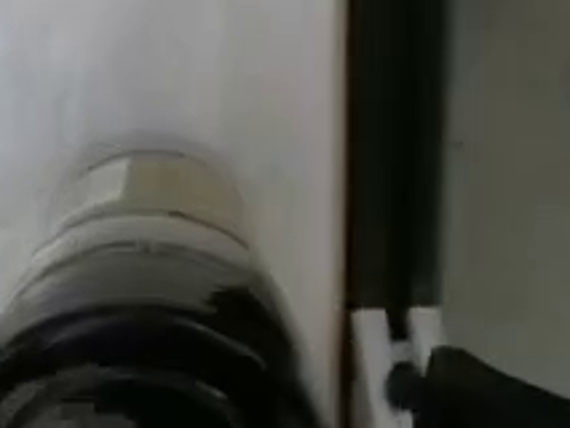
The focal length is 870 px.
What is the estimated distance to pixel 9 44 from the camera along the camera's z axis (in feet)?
0.600

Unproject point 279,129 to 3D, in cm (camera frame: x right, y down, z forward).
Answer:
(-0.2, -1.8, 19.7)

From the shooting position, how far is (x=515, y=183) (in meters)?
0.808

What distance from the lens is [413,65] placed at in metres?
0.197

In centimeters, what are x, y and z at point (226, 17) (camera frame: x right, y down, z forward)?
(-1.3, -4.2, 18.9)

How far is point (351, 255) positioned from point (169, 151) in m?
0.048

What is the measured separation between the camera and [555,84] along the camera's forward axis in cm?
79.0

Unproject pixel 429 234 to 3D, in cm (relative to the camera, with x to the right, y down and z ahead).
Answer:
(3.1, 0.5, 20.9)

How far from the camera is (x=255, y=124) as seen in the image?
0.196 m

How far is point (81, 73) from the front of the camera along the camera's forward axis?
0.187 metres

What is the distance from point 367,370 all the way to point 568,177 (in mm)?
646

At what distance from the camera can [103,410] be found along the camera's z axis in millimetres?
94

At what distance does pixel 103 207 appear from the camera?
0.514ft

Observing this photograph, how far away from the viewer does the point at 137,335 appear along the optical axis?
0.312 feet

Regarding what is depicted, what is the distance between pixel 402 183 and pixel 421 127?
0.50 inches
